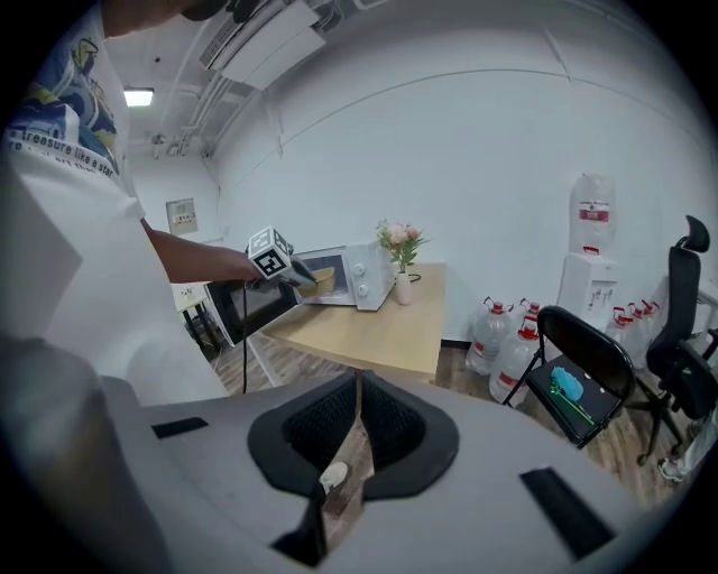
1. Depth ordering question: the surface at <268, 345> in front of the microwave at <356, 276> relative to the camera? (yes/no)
no
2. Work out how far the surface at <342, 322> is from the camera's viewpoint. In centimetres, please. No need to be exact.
59
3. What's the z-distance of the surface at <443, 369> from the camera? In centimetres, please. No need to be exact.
112
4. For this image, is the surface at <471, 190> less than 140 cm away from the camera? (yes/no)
yes
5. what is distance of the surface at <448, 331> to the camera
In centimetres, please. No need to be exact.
127
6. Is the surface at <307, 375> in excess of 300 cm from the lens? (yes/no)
no
